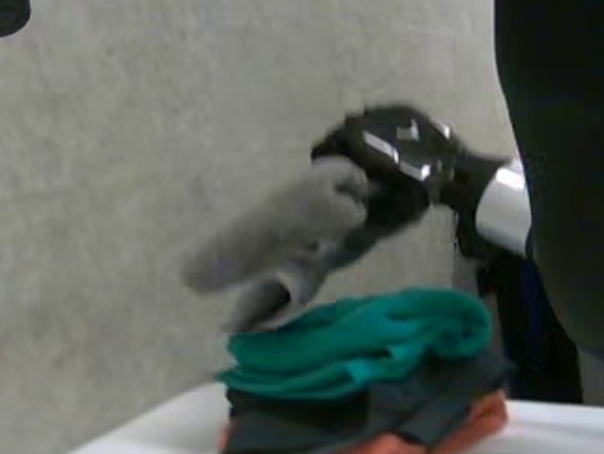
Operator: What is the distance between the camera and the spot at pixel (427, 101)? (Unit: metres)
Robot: roughly 1.717 metres
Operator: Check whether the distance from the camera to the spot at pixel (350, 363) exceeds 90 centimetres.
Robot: no
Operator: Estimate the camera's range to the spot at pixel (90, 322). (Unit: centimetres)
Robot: roughly 86.4 centimetres
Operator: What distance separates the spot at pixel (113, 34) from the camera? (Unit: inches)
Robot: roughly 36.5 inches
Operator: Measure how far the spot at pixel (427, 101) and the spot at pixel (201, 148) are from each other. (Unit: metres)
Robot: roughly 0.807 metres
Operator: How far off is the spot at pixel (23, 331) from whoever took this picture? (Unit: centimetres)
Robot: roughly 78.3 centimetres
